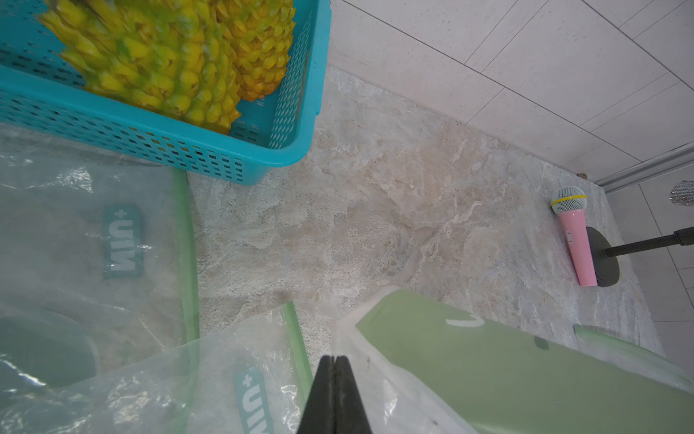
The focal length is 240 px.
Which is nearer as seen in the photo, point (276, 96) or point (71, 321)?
point (71, 321)

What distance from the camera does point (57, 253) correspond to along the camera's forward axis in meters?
0.190

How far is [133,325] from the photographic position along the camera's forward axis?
19.4cm

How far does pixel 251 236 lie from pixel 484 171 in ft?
1.372

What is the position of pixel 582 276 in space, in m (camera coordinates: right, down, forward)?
(0.444, 0.083, 0.437)

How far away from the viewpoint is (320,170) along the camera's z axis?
1.012 feet

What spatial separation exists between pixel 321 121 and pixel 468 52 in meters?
0.268

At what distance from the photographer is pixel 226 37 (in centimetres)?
22.2

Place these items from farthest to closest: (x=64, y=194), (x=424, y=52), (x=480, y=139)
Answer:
1. (x=480, y=139)
2. (x=424, y=52)
3. (x=64, y=194)

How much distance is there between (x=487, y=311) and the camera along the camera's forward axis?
34.2 centimetres

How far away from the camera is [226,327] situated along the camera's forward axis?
210mm

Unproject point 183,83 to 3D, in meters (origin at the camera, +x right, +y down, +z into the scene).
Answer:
(-0.107, -0.093, 0.168)

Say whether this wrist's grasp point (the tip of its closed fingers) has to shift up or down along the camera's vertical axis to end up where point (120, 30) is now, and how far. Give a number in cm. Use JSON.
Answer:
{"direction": "up", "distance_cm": 15.4}

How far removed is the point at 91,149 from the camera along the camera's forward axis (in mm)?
219

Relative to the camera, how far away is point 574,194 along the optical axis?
17.72 inches

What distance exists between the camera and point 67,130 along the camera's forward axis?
0.195 m

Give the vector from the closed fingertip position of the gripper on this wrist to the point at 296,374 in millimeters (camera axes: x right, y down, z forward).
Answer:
(-37, 73, 122)

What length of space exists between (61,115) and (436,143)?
441 millimetres

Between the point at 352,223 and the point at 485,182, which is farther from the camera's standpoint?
the point at 485,182

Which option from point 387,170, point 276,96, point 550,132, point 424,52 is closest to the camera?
point 276,96

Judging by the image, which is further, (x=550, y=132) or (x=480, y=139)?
(x=550, y=132)

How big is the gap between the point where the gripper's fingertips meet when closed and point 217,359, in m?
0.153

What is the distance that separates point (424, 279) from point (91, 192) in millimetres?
357

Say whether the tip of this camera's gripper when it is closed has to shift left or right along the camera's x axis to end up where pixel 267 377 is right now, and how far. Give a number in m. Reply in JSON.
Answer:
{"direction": "left", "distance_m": 0.060}

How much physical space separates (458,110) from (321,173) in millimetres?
342

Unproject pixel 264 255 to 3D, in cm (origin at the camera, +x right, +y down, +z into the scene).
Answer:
(-7.5, 2.8, 25.1)

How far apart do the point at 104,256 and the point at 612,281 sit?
2.532 feet
